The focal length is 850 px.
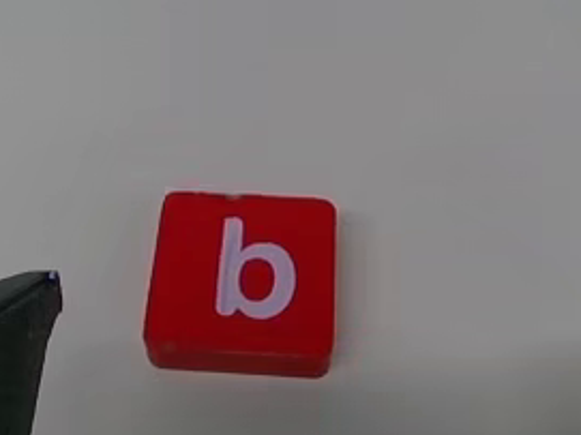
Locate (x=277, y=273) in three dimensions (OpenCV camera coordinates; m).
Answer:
(-0.002, 0.010, 0.145)

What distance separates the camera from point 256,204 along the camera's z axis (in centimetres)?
15.2

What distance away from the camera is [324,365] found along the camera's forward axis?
0.458ft

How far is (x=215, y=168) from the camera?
6.48 inches

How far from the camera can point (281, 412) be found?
13.7 centimetres

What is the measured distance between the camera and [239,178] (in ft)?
0.535

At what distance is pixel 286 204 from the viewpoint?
152 mm

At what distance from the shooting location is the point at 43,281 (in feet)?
0.319

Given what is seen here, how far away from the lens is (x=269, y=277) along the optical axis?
14.4 centimetres

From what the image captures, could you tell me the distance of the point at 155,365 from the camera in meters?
0.140

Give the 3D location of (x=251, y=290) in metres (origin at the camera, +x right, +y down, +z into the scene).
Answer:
(-0.007, 0.012, 0.143)
